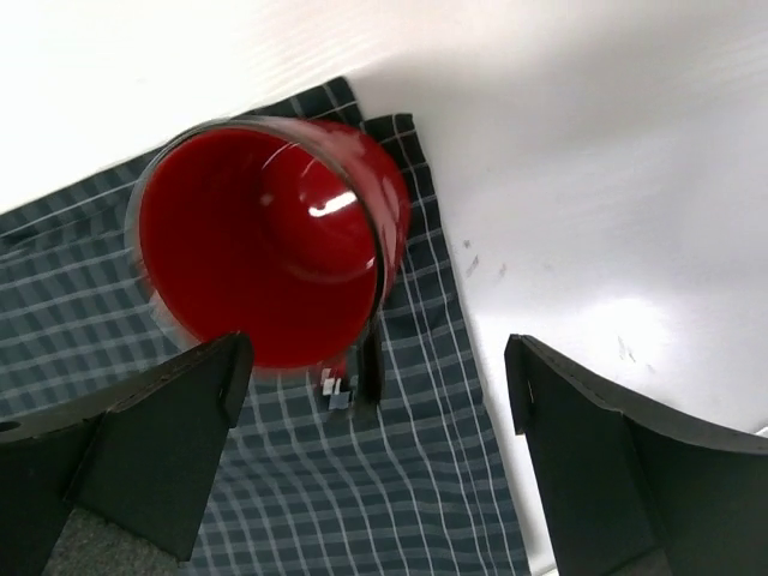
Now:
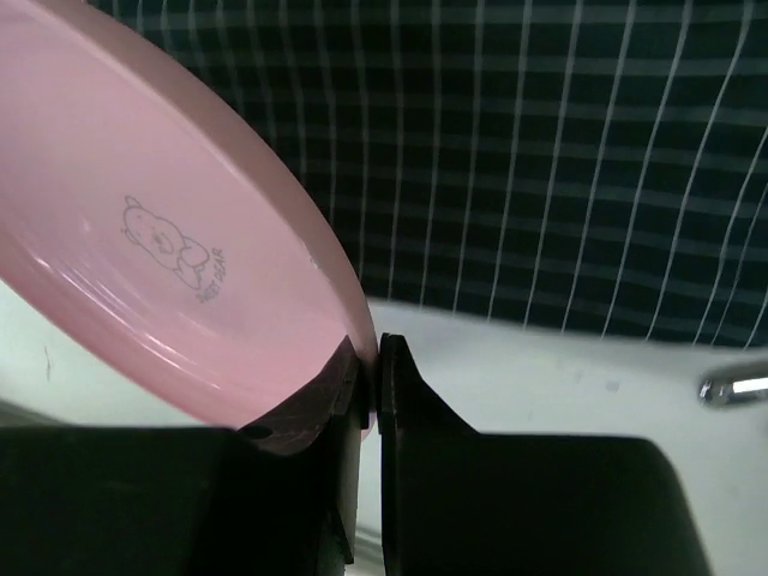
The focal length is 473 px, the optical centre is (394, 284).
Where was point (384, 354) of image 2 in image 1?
on the gripper
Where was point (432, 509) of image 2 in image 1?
on the gripper
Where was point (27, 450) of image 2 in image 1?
on the gripper
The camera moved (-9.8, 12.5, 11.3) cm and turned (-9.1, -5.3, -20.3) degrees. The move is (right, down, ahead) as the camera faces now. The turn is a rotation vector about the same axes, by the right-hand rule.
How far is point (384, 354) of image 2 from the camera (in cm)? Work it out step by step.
Match in image 1: it moves with the camera, so can't triangulate
Depth by eye: about 12.2 cm
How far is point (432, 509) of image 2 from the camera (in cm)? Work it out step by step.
Match in image 1: it moves with the camera, so can't triangulate
Depth by eye: about 3.0 cm
